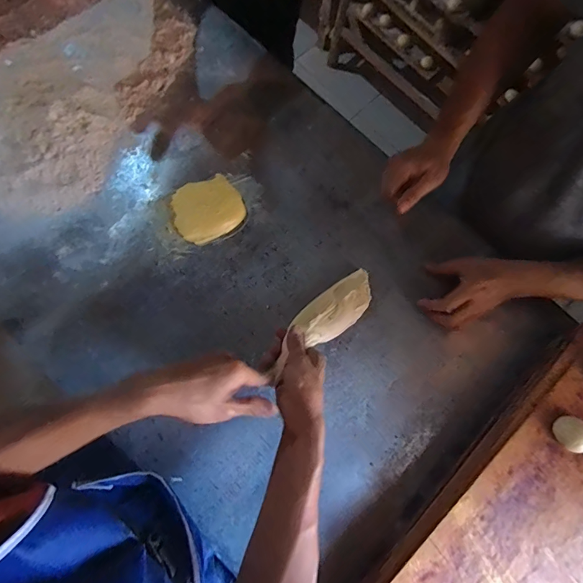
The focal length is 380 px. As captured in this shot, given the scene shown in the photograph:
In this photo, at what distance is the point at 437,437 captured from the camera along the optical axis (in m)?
0.568

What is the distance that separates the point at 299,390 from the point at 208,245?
0.906 feet

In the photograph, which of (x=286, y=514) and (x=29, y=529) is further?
(x=286, y=514)

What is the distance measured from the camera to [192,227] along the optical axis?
59.8 cm

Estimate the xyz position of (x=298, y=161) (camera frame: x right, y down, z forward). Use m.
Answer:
(0.011, -0.224, 0.661)

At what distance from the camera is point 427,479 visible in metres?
0.552

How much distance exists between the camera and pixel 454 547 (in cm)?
47.0

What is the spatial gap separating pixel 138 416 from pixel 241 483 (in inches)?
8.91

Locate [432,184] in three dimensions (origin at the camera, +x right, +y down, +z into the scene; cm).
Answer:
(21.5, -16.3, 58.1)

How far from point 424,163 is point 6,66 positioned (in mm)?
736

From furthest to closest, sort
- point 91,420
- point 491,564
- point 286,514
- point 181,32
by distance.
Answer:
point 181,32
point 491,564
point 286,514
point 91,420

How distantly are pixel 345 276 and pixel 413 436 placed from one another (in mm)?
257

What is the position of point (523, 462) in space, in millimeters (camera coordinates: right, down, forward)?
(306, 225, 505)

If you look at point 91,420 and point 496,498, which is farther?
point 496,498

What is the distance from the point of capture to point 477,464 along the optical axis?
0.512 metres

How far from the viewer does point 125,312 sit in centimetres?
57.1

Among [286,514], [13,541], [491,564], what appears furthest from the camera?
[491,564]

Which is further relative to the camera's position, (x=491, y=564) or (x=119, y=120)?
(x=119, y=120)

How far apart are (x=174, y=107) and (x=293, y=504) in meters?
0.652

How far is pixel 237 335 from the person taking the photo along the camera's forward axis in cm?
57.3

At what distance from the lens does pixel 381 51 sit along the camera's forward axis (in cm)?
169.6

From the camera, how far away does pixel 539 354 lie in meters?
0.609

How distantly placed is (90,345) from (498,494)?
0.591 m
